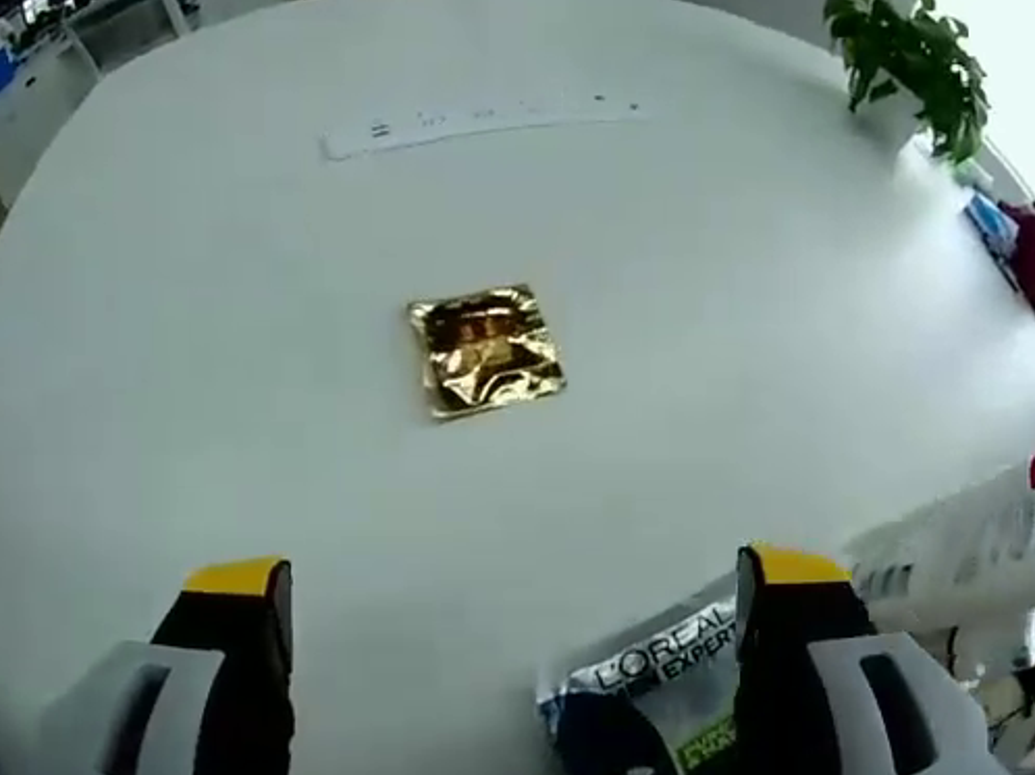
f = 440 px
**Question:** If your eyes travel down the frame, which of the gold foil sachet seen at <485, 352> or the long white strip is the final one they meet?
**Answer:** the gold foil sachet

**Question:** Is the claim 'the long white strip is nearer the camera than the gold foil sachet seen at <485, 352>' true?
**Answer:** no

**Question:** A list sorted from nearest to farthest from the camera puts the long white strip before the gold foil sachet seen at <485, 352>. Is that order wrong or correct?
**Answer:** wrong

